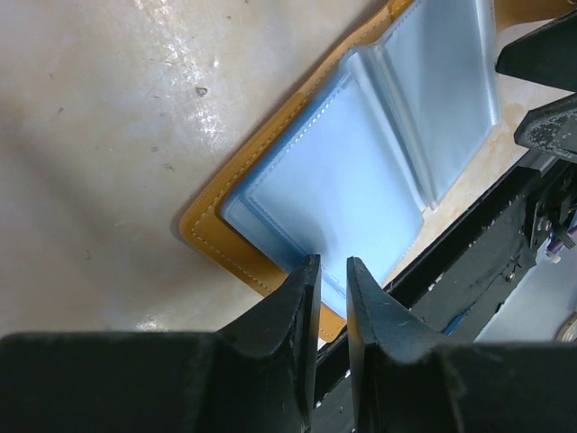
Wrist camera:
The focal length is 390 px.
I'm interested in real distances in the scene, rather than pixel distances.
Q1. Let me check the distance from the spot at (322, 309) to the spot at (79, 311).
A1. 9 cm

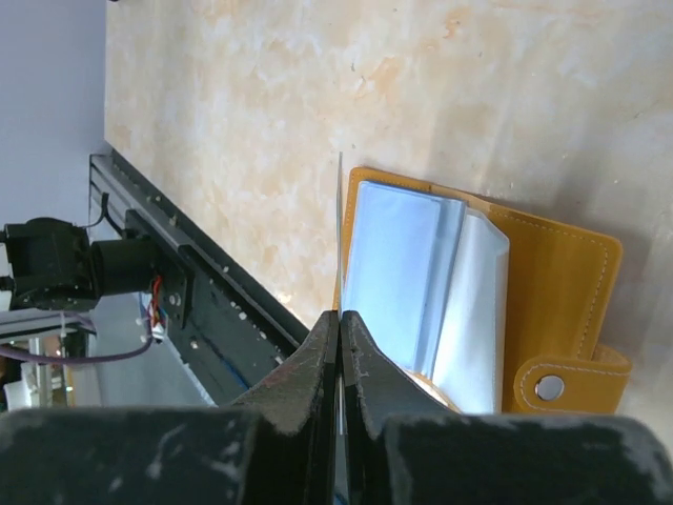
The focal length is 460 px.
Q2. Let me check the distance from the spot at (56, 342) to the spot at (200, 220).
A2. 67 cm

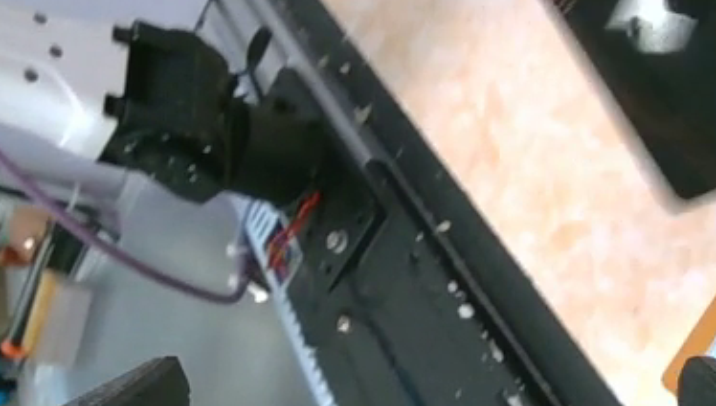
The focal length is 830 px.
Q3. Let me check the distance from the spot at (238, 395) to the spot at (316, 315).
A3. 11 cm

